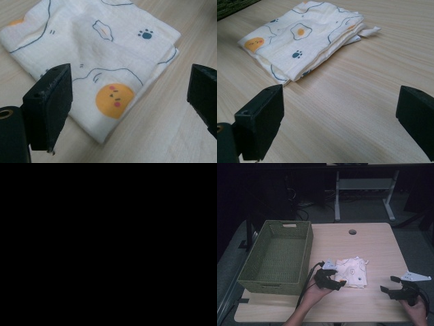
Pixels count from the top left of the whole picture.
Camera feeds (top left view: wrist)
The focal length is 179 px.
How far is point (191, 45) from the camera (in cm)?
22.8
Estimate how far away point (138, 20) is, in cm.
21.5
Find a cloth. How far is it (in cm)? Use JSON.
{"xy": [93, 48], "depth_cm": 18.3}
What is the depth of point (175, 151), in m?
0.157
